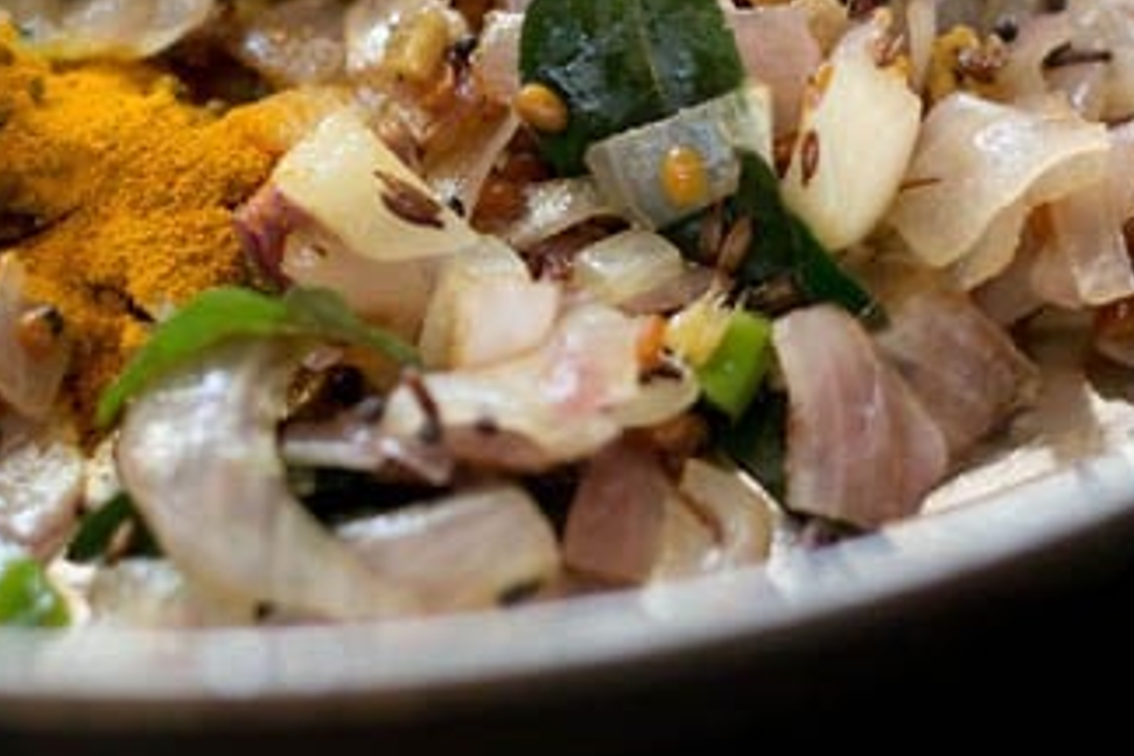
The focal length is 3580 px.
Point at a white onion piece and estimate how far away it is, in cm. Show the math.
Pixel: (239, 488)
Edges: (162, 379), (330, 617)
Size in pixels = √((330 - 162)² + (617 - 379)²) = 291 px
Actual size ≈ 2.1 cm
Distance = focal length · actual size / size in pixels = 3580 · 2.1 / 291 = 25.8 cm
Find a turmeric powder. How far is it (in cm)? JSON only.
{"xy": [113, 190], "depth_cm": 28.9}
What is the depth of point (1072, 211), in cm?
28.7
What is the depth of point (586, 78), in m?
0.288
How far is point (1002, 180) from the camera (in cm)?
28.2
